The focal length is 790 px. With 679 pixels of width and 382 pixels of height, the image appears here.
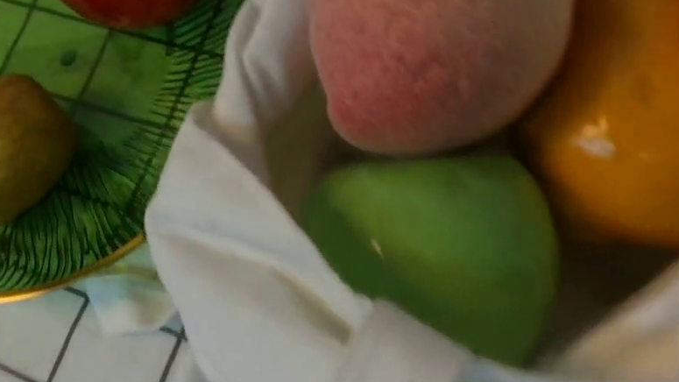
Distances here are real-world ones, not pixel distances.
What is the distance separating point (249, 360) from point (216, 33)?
0.633ft

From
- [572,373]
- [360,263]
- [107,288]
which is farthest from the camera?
[107,288]

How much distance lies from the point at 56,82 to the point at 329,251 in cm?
21.2

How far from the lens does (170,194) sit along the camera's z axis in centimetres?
23.8

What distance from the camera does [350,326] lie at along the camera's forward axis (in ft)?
0.64

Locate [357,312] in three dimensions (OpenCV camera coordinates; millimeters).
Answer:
(4, 29, 191)

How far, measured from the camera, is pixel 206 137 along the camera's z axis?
9.49 inches

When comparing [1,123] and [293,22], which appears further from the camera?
[1,123]

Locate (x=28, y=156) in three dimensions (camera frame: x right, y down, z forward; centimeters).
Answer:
(-13.1, -1.5, 32.8)

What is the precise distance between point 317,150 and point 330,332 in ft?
0.28

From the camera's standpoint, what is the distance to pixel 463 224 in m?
0.23

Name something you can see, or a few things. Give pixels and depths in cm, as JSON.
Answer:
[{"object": "green fruit", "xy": [445, 246], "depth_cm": 22.1}]

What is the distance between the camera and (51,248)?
334 millimetres

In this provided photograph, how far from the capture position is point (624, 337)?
206mm

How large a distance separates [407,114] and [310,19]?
4.5 cm

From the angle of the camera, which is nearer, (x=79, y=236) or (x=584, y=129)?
(x=584, y=129)

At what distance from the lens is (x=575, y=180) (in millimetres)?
248

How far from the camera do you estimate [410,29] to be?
8.32 inches
